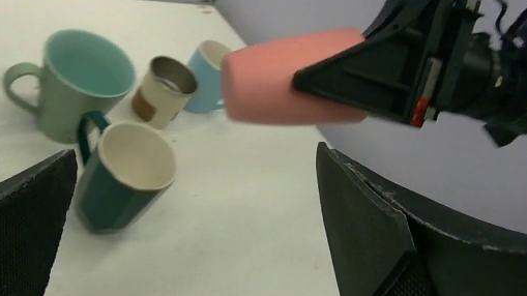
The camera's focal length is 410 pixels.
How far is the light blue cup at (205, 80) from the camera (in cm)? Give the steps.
Actual size ≈ 11.7 cm
Opposite edges: (201, 113), (211, 41)
Size in the image = √((211 − 201)² + (113 − 41)²) = 73 px
Distance from the camera = focal length × actual size ÷ size in the image = 410 × 11.7 ÷ 73 = 65.7 cm
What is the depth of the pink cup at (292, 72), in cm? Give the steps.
Actual size ≈ 6.5 cm
Opposite edges: (290, 37), (295, 124)
Size in the image = √((295 − 290)² + (124 − 37)²) = 87 px
Distance from the camera = focal length × actual size ÷ size in the image = 410 × 6.5 ÷ 87 = 30.6 cm
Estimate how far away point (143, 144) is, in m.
0.43
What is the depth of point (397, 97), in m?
0.28
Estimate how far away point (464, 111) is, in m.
0.30
